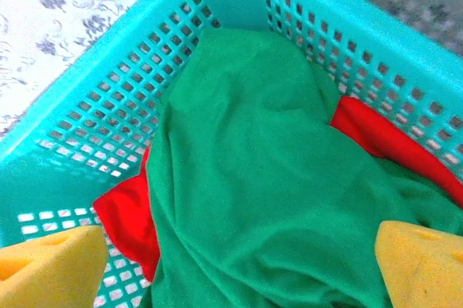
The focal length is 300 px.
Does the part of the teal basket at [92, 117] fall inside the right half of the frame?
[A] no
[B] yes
A
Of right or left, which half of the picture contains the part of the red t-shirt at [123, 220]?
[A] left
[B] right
A
